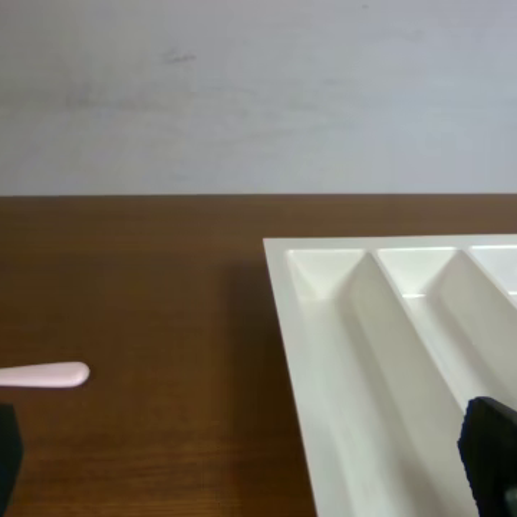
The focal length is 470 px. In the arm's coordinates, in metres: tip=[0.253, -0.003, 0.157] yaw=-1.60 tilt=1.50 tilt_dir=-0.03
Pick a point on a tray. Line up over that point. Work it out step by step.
Tray: at (417, 331)
Where the gripper would land: below the picture
Error right in the picture ≈ 0.120 m
Error up in the picture ≈ 0.183 m
Picture right, in the arm's axes = (cos(yaw), sin(yaw)) = (cos(-1.60), sin(-1.60)) = (-0.029, -1.000)
Picture up, in the arm's axes = (-sin(yaw), cos(yaw)) = (1.000, -0.029)
Move = error right · picture right + error up · picture up = 0.120 · (-0.029, -1.000) + 0.183 · (1.000, -0.029) = (0.180, -0.125) m
Goal = tip + move = (0.253, -0.003) + (0.180, -0.125) = (0.433, -0.128) m
Distance to move = √(0.180² + (-0.125)²) = 0.219 m
Lined up before the move (within 0.02 m)? 0.219 ≥ 0.02, so no
